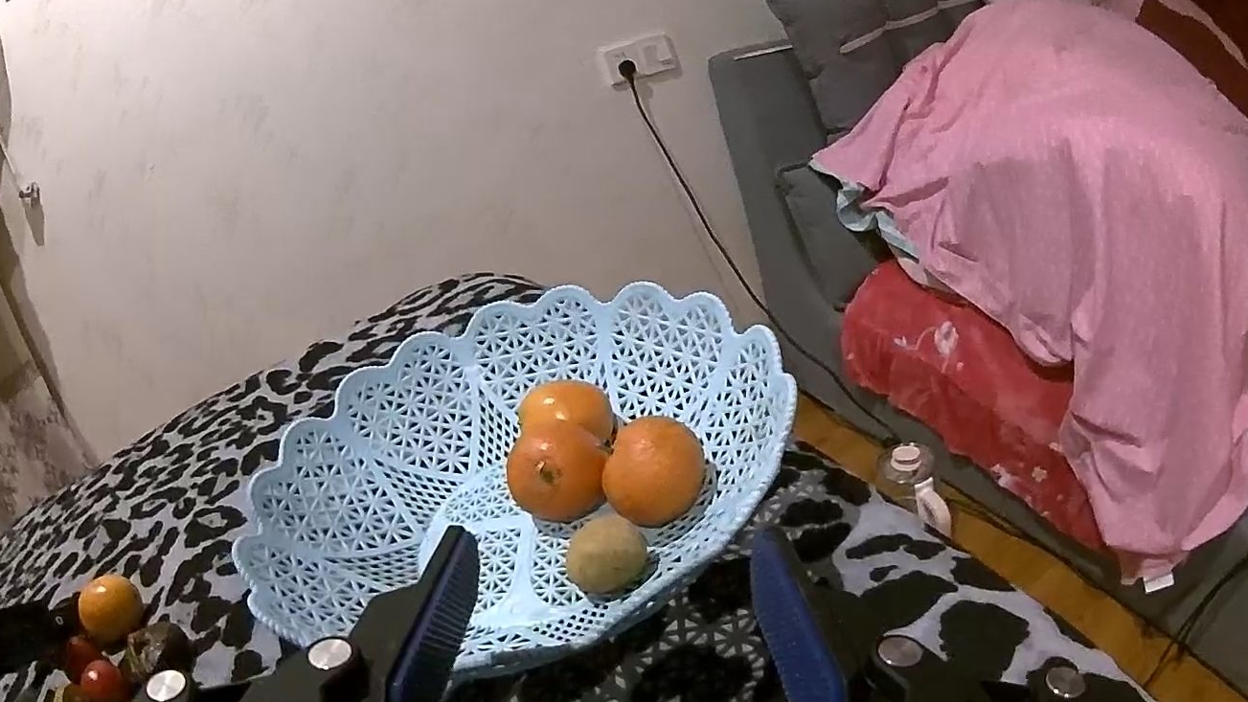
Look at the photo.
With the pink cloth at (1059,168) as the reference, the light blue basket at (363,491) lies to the left in the picture.
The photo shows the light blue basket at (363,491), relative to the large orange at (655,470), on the left.
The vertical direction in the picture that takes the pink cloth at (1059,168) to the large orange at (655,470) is down.
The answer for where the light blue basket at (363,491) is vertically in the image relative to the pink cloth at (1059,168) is down.
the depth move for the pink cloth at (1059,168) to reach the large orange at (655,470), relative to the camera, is closer
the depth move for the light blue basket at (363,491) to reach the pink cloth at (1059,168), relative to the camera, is farther
